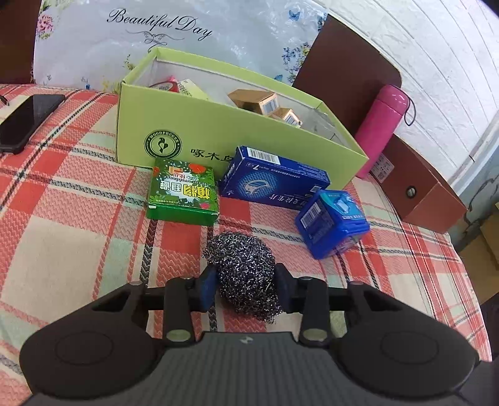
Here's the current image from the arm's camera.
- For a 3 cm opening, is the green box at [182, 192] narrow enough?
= no
